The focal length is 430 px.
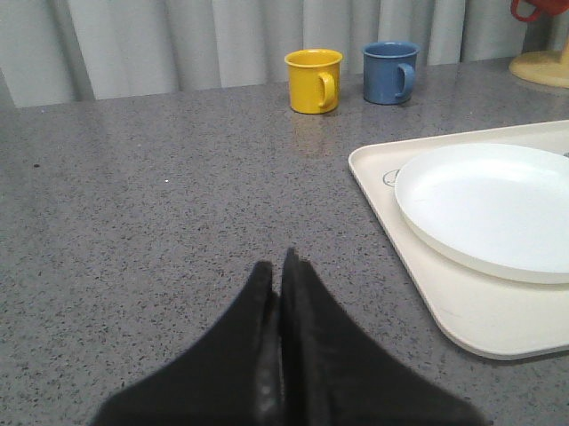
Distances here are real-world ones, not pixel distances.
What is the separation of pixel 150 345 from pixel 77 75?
534 mm

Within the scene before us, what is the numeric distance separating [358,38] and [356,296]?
0.516 metres

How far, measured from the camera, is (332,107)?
23.34 inches

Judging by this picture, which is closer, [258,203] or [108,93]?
[258,203]

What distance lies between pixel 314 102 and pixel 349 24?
0.626ft

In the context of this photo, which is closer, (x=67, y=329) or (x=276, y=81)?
(x=67, y=329)

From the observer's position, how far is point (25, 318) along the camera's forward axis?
30.5 cm

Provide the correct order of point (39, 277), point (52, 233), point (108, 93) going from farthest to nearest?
point (108, 93) > point (52, 233) > point (39, 277)

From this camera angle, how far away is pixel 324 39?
2.245ft

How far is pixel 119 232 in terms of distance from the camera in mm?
382

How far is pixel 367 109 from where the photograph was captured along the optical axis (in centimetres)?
58.9

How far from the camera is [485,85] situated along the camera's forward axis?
64.1 centimetres

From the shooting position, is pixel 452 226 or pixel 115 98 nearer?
pixel 452 226

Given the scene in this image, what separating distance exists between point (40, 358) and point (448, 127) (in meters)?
0.470

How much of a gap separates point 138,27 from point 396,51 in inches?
14.49

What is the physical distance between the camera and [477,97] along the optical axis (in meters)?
0.603

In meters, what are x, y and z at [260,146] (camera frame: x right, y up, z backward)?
(-0.029, 0.055, -0.513)

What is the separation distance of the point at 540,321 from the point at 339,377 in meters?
0.268

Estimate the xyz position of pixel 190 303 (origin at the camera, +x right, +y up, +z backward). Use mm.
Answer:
(-66, -77, -307)

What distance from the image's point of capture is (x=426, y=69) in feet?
2.362

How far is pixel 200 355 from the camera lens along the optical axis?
70mm

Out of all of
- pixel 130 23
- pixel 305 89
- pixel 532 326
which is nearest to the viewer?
pixel 532 326

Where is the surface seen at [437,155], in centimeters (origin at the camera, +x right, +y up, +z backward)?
(15.0, 3.7, -43.1)
